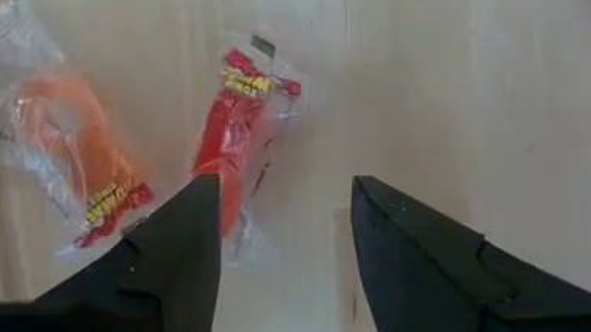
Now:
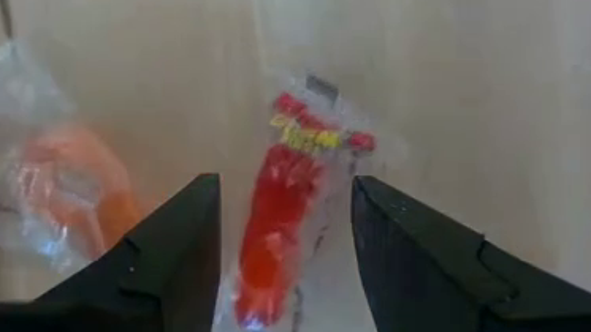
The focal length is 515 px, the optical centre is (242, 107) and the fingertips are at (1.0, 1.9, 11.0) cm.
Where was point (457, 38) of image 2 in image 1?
[383, 12]
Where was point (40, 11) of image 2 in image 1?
out of view
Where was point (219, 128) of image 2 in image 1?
[179, 76]
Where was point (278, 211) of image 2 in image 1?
[223, 141]
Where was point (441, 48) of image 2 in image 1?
[369, 19]
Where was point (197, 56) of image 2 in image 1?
[164, 17]
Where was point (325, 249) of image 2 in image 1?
[268, 184]
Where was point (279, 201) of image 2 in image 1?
[224, 133]
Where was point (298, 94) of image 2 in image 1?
[245, 49]
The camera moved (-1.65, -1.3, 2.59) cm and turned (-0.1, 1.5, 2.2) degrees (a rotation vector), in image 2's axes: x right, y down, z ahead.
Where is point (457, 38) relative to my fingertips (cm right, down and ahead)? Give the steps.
Same point in image 1: (383, 12)
Lens distortion: small
Without the rotation = (383, 12) rotated by (0.1, -1.5, -2.2) degrees = (365, 7)
Parallax in x = 365 - 457 = -92 px
Pixels from centre = 365 - 242 = 123 px
Depth = (focal length · move right - pixels from centre · move ahead) / parallax = (515 · (-1.65) - 123 · 2.59) / (-92) = (-849.75 - 318.57) / (-92) = -1168.32 / (-92) = 12.7 cm
Right of the camera = (x - centre x) · depth / focal length = (457 - 242) · 12.7 / 515 = 5.3 cm
Down from the camera = (y - centre y) · depth / focal length = (38 - 107) · 12.7 / 515 = -1.7 cm
From the fingertips = (right, down, depth) - fingertips = (5.3, -1.7, 12.7) - (1.0, 1.9, 11.0) = (4.3, -3.6, 1.7) cm
Between the fingers? no
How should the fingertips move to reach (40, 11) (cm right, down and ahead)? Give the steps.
Same point in image 1: out of view, so can't triangulate
Depth by eye ≈ 11.7 cm
Right of the camera = (x - centre x) · depth / focal length = (40 - 242) · 11.7 / 515 = -4.6 cm
Down from the camera = (y - centre y) · depth / focal length = (11 - 107) · 11.7 / 515 = -2.2 cm
From the fingertips = (right, down, depth) - fingertips = (-4.6, -2.2, 11.7) - (1.0, 1.9, 11.0) = (-5.6, -4.1, 0.7) cm
Between the fingers? no
